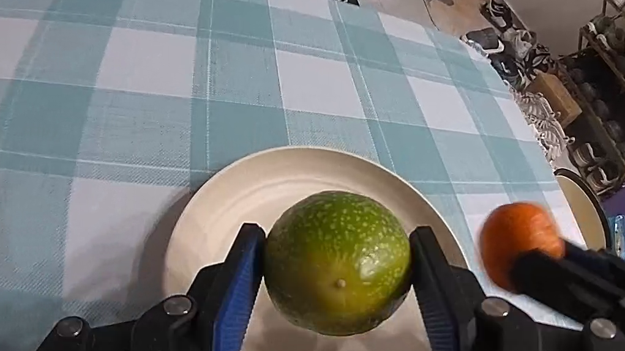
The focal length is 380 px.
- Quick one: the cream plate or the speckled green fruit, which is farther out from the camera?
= cream plate
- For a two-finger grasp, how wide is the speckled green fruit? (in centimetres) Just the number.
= 4.3
